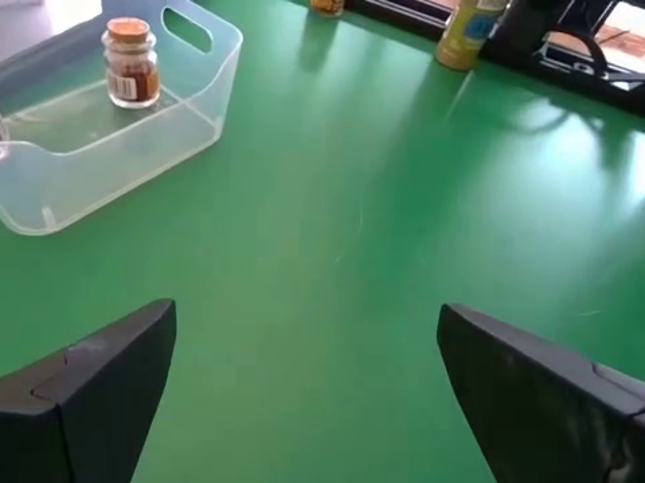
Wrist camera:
left or right of the jaws: the jar at pixel column 129, row 38
left
Along the line the hand is pointing, how far ahead of the fingertips does the jar at pixel column 129, row 38 lie?
25.1 cm
up or down, tool frame, gripper line to the jar at pixel column 129, row 38, how far
up 9.1 cm
